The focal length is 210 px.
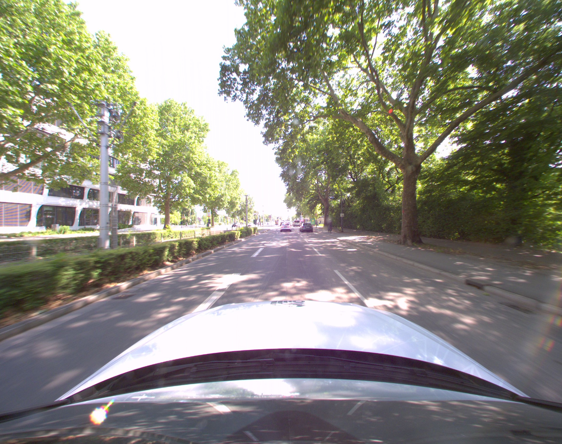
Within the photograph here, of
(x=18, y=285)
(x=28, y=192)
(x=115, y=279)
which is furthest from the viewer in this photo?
(x=28, y=192)

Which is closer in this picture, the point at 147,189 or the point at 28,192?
the point at 28,192

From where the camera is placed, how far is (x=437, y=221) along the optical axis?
14.6m

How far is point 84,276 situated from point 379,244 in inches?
530

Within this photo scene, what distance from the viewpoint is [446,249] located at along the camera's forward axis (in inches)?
394

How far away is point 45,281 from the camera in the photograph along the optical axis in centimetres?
391

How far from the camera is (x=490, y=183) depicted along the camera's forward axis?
1123 cm

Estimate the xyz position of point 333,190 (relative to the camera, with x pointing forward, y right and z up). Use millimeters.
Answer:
(42093, 9683, 5904)

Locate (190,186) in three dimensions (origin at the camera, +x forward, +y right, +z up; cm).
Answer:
(3619, -1633, 574)

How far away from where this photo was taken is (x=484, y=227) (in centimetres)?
1135

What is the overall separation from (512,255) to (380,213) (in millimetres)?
15425

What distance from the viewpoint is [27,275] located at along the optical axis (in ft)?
12.1

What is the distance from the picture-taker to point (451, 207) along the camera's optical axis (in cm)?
1314

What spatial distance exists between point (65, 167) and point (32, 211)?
1342 centimetres

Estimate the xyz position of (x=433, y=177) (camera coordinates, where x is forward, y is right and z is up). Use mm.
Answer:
(13812, 9754, 2791)

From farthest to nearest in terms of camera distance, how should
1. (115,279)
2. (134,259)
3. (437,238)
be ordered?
1. (437,238)
2. (134,259)
3. (115,279)

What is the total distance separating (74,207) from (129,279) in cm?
4182

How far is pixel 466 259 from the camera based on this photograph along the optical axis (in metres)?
7.46

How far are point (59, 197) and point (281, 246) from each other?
131ft

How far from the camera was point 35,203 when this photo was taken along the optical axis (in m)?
29.1

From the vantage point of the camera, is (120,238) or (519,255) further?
(120,238)

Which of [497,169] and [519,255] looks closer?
[519,255]

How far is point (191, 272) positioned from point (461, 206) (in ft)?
48.1
